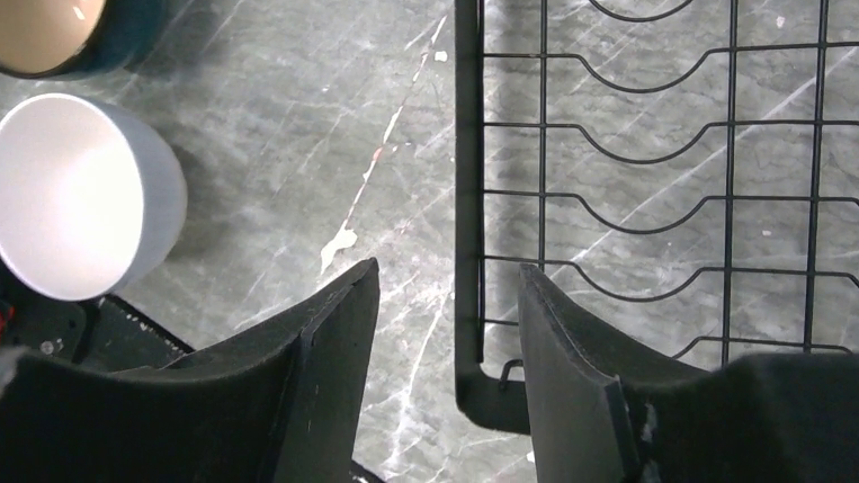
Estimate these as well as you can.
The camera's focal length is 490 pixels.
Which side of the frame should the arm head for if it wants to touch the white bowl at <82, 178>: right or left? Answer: left
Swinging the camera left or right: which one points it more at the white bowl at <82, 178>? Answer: left
